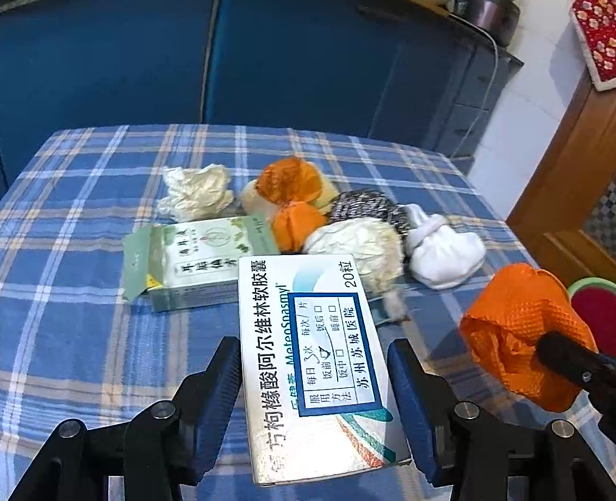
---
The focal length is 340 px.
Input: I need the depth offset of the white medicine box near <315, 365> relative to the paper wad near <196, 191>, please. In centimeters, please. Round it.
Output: -11
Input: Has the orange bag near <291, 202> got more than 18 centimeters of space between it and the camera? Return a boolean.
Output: true
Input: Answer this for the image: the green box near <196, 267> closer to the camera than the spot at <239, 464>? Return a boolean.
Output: false
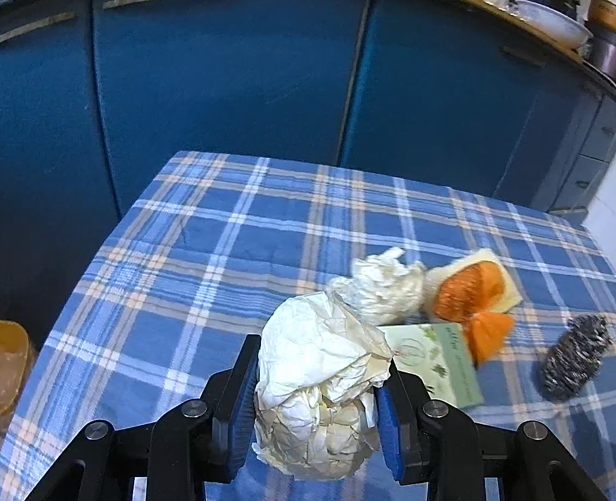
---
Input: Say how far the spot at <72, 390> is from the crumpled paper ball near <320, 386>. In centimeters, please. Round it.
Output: 16
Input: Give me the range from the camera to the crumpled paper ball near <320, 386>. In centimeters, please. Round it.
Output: 9
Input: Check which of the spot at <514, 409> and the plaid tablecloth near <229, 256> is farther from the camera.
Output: plaid tablecloth near <229, 256>
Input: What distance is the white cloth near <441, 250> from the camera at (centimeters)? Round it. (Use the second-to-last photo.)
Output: 25
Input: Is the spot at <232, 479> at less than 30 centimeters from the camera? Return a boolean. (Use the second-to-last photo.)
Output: true
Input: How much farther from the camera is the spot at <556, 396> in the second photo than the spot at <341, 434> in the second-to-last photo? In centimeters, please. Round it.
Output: 8
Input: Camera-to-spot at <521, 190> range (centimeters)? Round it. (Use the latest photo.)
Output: 80
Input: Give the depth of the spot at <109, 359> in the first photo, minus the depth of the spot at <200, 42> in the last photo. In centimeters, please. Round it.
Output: -20
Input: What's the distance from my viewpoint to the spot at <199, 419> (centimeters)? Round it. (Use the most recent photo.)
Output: 7
